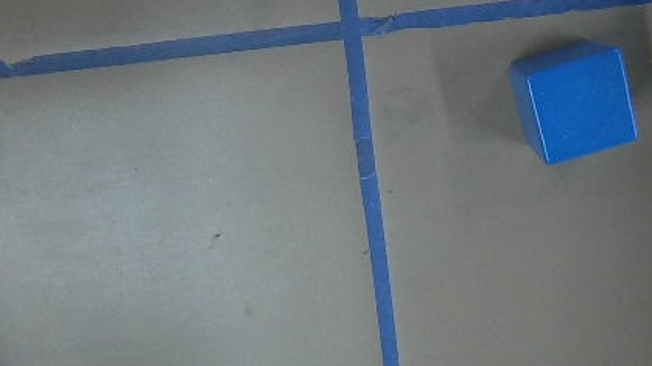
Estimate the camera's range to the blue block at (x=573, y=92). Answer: I'd estimate 14.3 in.
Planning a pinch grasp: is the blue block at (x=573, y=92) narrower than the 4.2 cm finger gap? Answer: no
